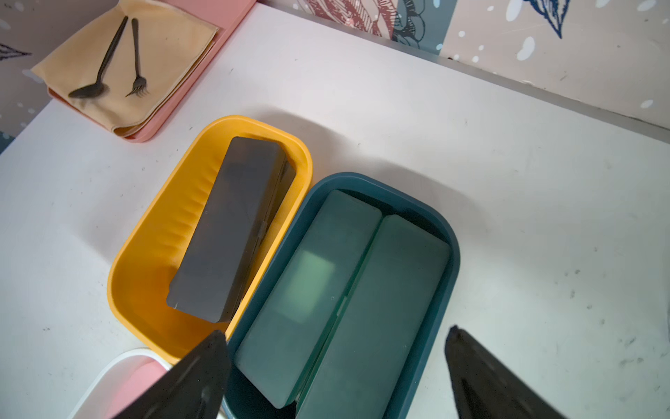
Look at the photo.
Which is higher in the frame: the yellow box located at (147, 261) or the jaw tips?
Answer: the yellow box located at (147, 261)
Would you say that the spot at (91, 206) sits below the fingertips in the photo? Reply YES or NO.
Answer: NO
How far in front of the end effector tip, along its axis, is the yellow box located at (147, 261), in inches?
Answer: 6.6
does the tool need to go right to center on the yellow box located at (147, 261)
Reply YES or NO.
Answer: NO
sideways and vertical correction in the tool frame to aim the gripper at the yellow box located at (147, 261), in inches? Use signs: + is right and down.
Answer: -9.2, 3.8
